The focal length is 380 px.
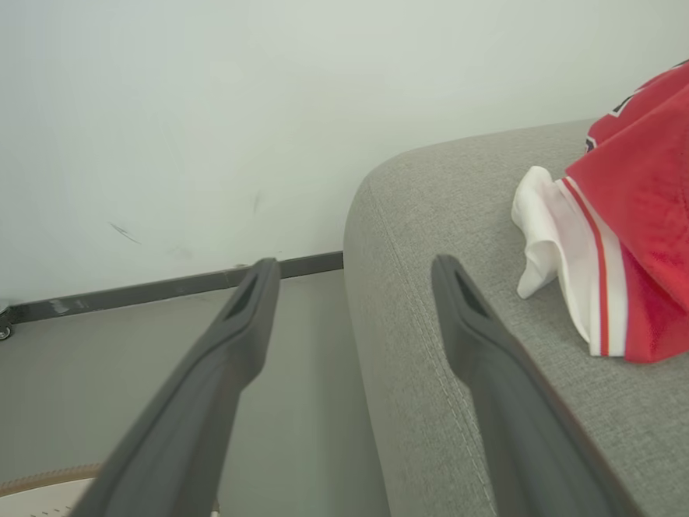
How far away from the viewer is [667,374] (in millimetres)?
185

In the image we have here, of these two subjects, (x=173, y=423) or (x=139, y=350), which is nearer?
(x=173, y=423)

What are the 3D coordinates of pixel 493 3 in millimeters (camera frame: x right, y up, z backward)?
(235, 404, -635)

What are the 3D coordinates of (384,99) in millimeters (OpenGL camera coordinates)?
(69, 280, -699)

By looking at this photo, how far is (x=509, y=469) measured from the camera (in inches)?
2.50

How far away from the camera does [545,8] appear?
645mm

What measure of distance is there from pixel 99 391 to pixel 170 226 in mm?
343

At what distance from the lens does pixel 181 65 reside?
628 mm

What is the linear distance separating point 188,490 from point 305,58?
69.2cm

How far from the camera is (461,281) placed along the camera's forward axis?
10.0 centimetres

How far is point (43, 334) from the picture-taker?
810 millimetres

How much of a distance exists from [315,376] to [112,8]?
65.8 cm

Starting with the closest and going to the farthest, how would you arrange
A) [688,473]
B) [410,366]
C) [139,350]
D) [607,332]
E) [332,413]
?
[688,473] → [607,332] → [410,366] → [332,413] → [139,350]

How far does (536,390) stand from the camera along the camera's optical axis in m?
0.068

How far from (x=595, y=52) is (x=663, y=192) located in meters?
0.676

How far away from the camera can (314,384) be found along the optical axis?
65.8 cm

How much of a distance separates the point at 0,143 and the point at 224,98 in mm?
404

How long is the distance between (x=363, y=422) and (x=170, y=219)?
54.2 centimetres

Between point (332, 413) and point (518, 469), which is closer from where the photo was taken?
point (518, 469)

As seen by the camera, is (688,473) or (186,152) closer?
(688,473)

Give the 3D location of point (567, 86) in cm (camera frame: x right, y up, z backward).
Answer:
(40.5, 31.4, -72.5)

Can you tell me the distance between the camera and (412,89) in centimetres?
69.8

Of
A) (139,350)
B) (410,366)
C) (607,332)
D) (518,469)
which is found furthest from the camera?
(139,350)
